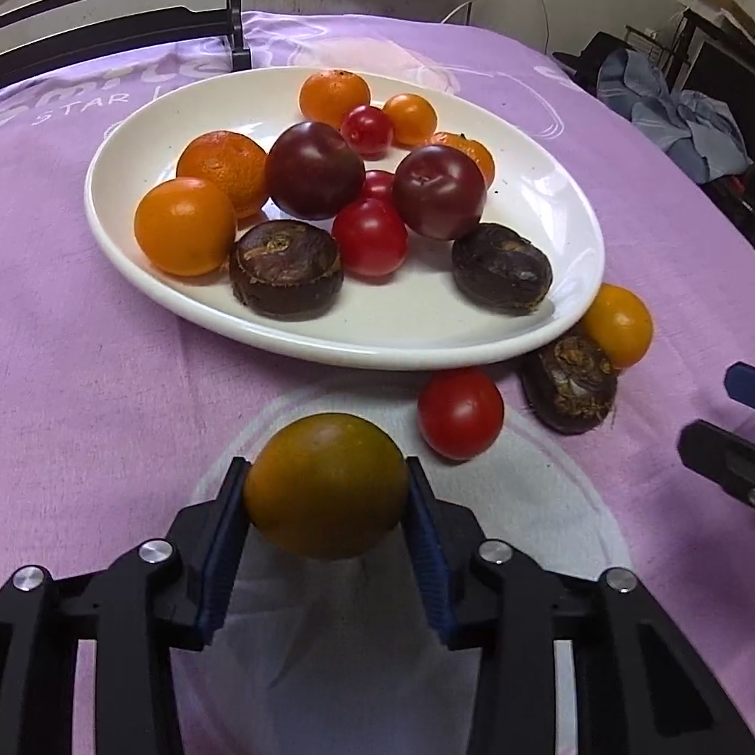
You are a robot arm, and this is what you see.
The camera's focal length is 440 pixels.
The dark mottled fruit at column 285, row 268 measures 40 mm across.
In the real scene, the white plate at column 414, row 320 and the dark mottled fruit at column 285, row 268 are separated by 55 mm, point to point.
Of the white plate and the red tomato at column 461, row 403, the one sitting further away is the white plate.
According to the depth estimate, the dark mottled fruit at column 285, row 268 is 146 mm from the camera.
